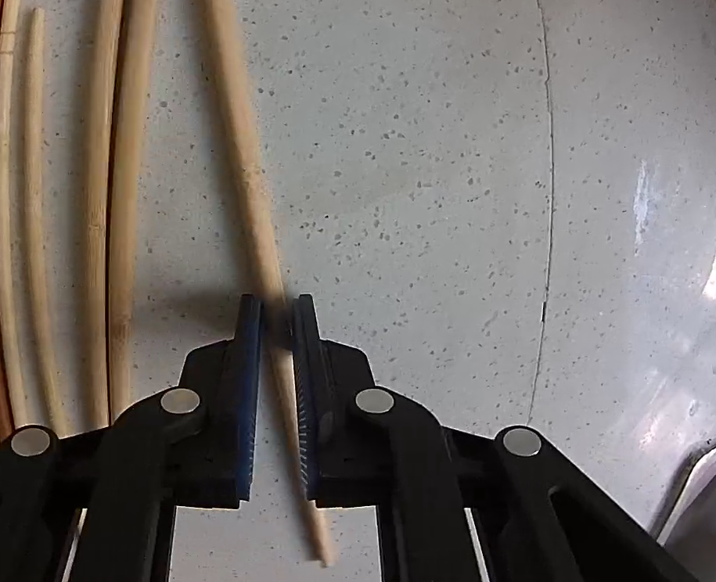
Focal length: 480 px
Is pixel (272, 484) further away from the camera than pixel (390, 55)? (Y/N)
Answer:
Y
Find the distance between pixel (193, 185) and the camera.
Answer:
0.124 metres
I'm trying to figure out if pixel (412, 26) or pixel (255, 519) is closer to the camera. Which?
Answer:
Pixel (412, 26)
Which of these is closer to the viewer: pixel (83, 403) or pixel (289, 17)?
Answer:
Pixel (289, 17)
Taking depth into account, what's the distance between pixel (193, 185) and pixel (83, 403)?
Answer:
0.084 metres
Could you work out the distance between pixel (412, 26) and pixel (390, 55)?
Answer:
0.011 metres
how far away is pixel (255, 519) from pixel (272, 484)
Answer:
0.020 metres
